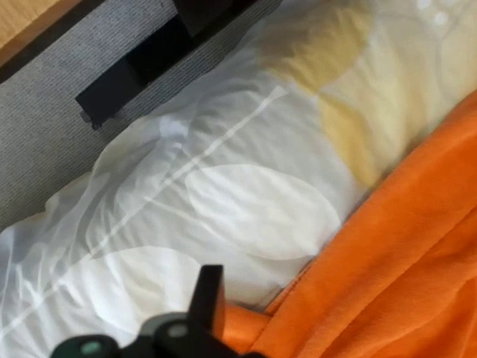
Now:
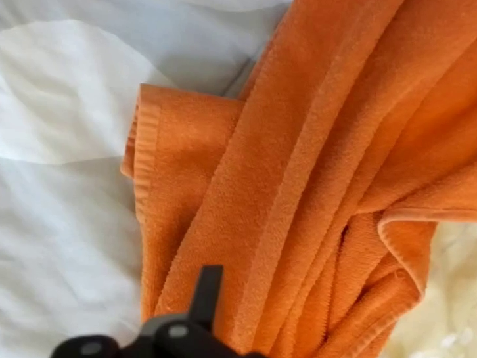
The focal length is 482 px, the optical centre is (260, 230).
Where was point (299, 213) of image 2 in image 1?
out of view
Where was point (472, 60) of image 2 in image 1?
[419, 331]
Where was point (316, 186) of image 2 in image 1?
out of view
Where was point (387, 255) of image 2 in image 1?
out of view
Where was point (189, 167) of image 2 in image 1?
hidden
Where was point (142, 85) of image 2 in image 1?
hidden
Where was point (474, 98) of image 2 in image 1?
[414, 355]
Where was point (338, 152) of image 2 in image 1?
out of view
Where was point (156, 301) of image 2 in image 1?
out of view
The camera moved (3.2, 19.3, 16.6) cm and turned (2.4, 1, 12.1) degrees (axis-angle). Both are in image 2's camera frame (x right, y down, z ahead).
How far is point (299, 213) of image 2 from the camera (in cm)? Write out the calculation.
In image 1: out of view, so can't triangulate
Estimated depth ≈ 31.0 cm
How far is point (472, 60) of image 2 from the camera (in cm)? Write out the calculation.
In image 1: (419, 331)
Lens distortion: small
With the camera's turn undone = (419, 331) rotated by (-2.4, -1, -12.1) degrees = (431, 317)
Disparity in y = 317 - 60 = 257 px
Pixels from centre = 317 - 230 = 87 px
Depth = (focal length × move down - pixels from centre × move ahead) / disparity = (482 × 19.3 - 87 × 16.6) / 257 = (9302.6 - 1444.2) / 257 = 7858.4 / 257 = 30.6 cm
